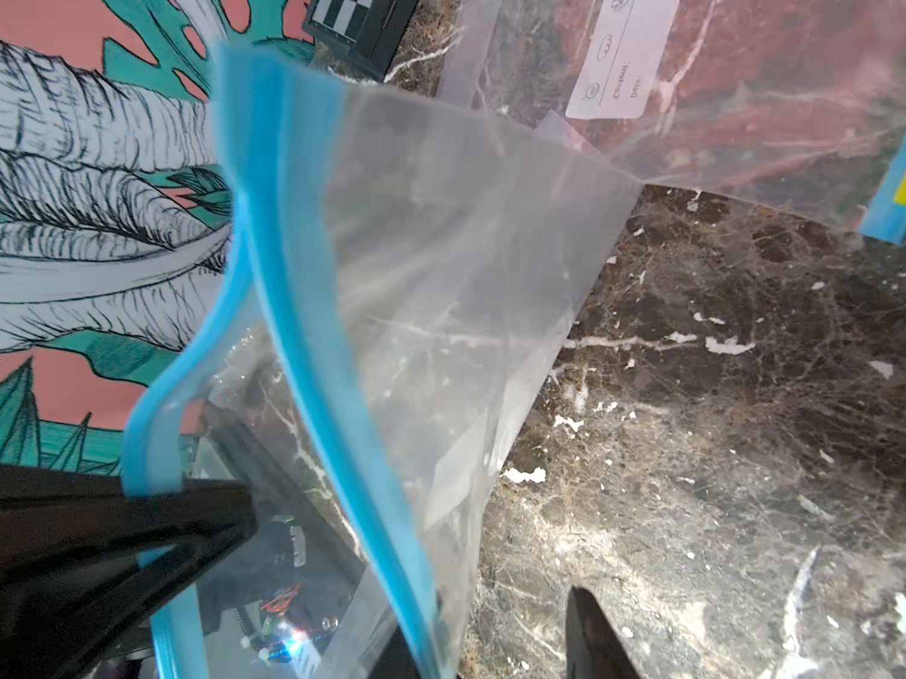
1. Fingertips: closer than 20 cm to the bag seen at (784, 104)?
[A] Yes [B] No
B
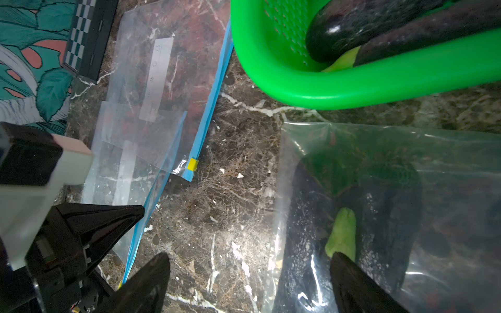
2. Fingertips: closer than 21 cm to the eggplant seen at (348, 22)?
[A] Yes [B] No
A
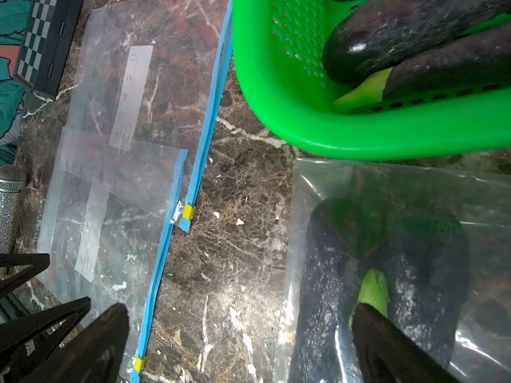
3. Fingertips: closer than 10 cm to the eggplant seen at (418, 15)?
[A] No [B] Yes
A
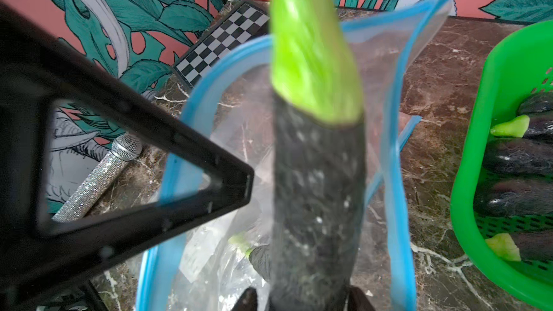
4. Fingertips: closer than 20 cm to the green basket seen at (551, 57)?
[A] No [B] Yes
A
